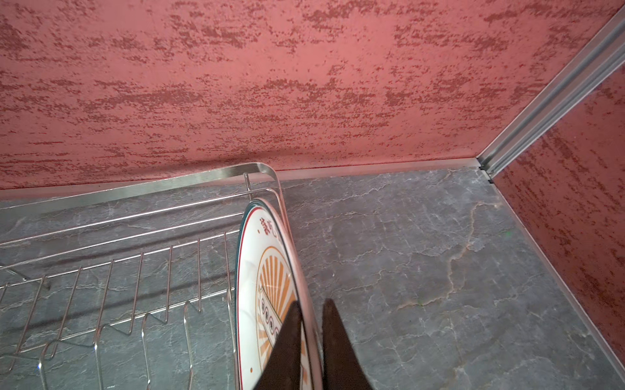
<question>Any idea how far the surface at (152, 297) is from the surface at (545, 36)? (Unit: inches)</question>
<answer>around 21.1 in</answer>
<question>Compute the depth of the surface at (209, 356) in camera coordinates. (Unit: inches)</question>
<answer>around 8.7 in</answer>
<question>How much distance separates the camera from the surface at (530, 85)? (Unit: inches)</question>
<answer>around 12.4 in</answer>
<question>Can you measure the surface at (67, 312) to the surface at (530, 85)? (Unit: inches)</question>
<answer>around 25.1 in</answer>
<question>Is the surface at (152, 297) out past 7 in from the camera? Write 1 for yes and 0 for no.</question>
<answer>1</answer>
